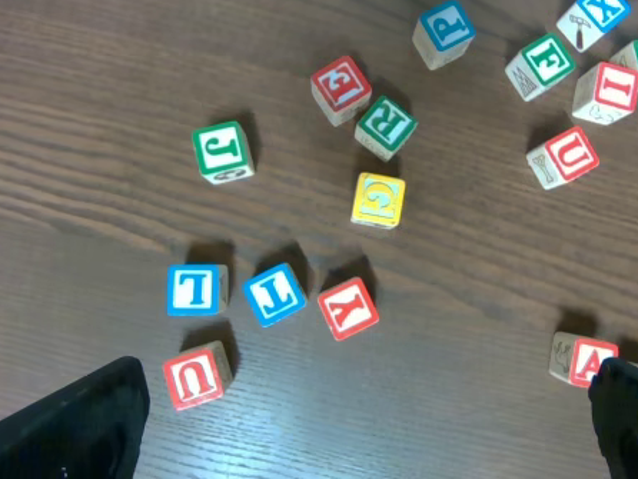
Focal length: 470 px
Prompt: To reach the red-lettered block located at (348,306), which way would the cube located at (601,9) need to slide across the image, right or left?
Response: left

Prompt: Is the red-lettered block located at (348,306) down or up from the cube located at (601,9), going by the image?
Response: down

Prompt: Would the fingertips stop short of being level with the cube located at (601,9) if the gripper moved 0.2 m the way it points? Yes or no?
Response: yes

